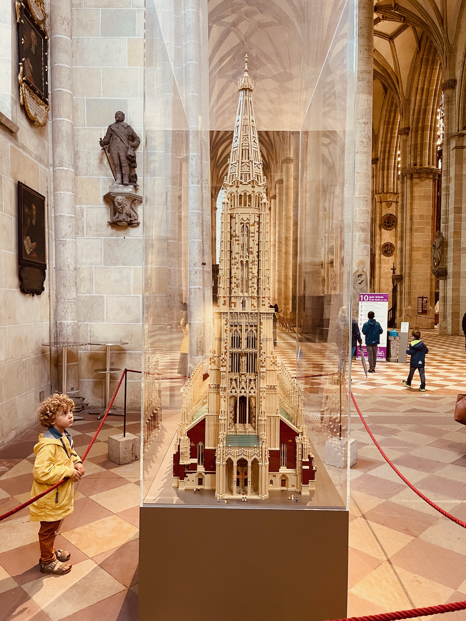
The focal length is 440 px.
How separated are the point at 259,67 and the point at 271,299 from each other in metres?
1.62

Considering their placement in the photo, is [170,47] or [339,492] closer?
[339,492]

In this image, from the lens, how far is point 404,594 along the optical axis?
3082 mm

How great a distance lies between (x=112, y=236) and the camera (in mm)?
7828

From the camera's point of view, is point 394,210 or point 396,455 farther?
point 394,210

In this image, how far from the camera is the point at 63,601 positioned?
3016 mm

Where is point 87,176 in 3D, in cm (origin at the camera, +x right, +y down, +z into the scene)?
(-260, -240, 782)

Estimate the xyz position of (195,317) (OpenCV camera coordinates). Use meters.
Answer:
(-0.28, 0.05, 3.24)

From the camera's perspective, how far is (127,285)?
7859mm

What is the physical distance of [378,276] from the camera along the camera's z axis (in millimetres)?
36844

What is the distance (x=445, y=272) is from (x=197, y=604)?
23.6 metres

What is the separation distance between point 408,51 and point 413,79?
1812 mm

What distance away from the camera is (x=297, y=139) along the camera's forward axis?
11.8 ft

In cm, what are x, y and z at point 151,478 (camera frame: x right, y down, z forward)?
(-52, 107, 278)

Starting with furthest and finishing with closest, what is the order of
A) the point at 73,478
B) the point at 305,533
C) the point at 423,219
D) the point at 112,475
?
the point at 423,219
the point at 112,475
the point at 73,478
the point at 305,533

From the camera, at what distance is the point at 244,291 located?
9.22 feet

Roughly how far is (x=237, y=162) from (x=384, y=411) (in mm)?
6546

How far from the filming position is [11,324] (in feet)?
20.5

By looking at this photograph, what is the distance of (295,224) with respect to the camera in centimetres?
351

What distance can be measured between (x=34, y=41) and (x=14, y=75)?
3.07 feet

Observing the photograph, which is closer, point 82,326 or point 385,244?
point 82,326

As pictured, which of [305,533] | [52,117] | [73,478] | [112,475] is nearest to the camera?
[305,533]

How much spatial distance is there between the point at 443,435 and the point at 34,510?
18.9ft
